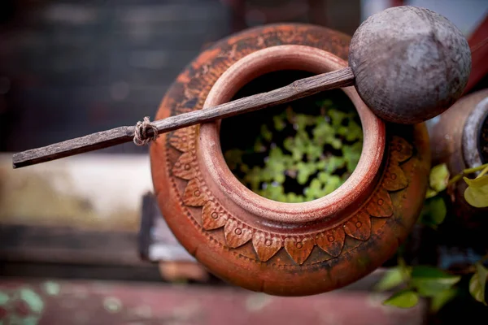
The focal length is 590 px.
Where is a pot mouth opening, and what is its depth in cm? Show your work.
Pixel: (265, 205)
Endpoints: (223, 73), (355, 210)
Span in pixels = sqrt((355 - 223)**2 + (210 - 73)**2) = 190 px
Actual span ~ 20.0 cm
Depth = focal length * actual span / span in pixels = 590 * 20.0 / 190 = 62.1 cm
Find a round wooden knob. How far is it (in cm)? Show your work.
Pixel: (409, 64)
Endpoints: (350, 46), (466, 80)
Span in pixels = sqrt((466 - 350)**2 + (80 - 46)**2) = 121 px
Actual span ~ 12.0 cm
Depth = focal length * actual span / span in pixels = 590 * 12.0 / 121 = 58.5 cm
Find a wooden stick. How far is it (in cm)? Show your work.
Pixel: (188, 119)
Endpoints: (15, 162), (351, 77)
Span in pixels = sqrt((351 - 15)**2 + (162 - 77)**2) = 347 px
Actual span ~ 36.8 cm
Depth = focal length * actual span / span in pixels = 590 * 36.8 / 347 = 62.6 cm
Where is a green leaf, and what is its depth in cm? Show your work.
Pixel: (432, 280)
Endpoints: (411, 279), (457, 282)
Span in pixels = sqrt((457 - 411)**2 + (282 - 279)**2) = 46 px
Actual span ~ 5.8 cm
Depth = focal length * actual span / span in pixels = 590 * 5.8 / 46 = 74.4 cm
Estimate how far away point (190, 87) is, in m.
0.689
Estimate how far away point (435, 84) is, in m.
0.578
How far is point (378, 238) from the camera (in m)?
0.644
